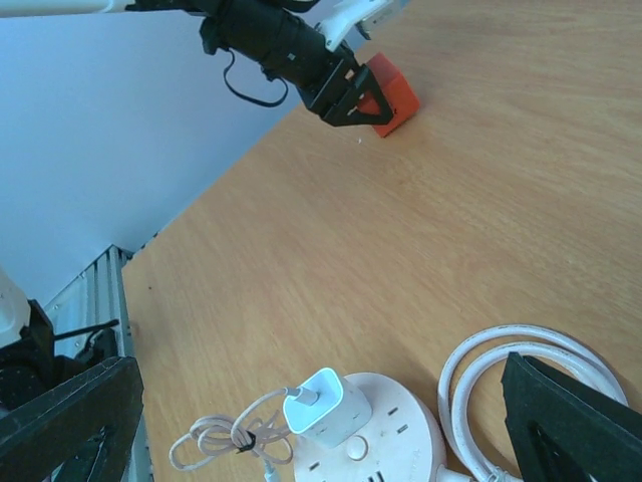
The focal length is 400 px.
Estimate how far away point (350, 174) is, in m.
0.473
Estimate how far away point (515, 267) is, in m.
0.300
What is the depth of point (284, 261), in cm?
44.5
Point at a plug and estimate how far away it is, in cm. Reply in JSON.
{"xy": [339, 411], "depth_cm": 24.0}
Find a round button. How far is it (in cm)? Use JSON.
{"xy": [357, 446], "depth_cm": 25.5}
